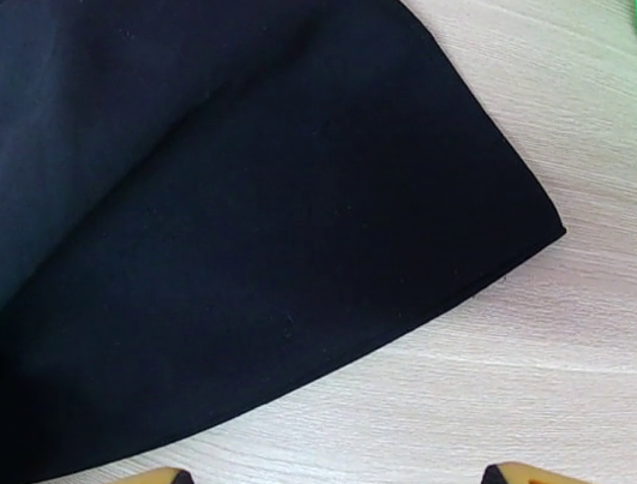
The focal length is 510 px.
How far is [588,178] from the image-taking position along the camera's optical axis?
0.708ft

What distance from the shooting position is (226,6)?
9.01 inches

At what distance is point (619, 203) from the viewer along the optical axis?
213 millimetres

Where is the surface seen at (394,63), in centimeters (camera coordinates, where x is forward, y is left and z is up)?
(22.8, -3.6, 8.5)

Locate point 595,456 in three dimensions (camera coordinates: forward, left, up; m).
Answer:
(0.200, -0.134, -0.104)

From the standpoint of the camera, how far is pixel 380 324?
0.215 meters

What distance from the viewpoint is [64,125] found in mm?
214

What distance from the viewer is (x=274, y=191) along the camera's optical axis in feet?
0.740

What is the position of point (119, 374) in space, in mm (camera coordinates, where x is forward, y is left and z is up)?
(221, 95, -62)

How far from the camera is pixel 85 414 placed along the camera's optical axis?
22.1 cm

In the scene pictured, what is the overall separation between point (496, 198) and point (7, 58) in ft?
0.875

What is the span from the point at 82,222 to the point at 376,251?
0.470 feet

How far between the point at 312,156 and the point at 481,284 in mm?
94

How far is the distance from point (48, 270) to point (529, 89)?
0.841 ft

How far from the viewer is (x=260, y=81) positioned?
232mm

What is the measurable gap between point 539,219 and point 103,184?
0.664 ft

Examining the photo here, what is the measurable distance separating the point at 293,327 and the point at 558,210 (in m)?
0.132

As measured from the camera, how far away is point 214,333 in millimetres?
220
